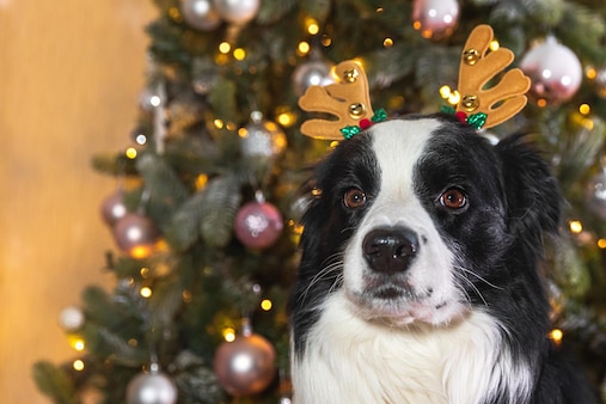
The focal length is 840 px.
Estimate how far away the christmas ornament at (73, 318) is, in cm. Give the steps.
Edges: (71, 306), (71, 331)
True span ~ 7.3 cm
Apparent span = 331 - 306 = 25 px
Distance from the camera = focal length * true span / apparent span = 840 * 7.3 / 25 = 245.3 cm
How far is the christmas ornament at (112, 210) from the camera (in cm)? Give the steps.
Edges: (101, 216), (124, 193)
True span ~ 9.8 cm
Apparent span = sqrt((124 - 101)**2 + (216 - 193)**2) = 33 px
Distance from the camera = focal length * true span / apparent span = 840 * 9.8 / 33 = 249.5 cm
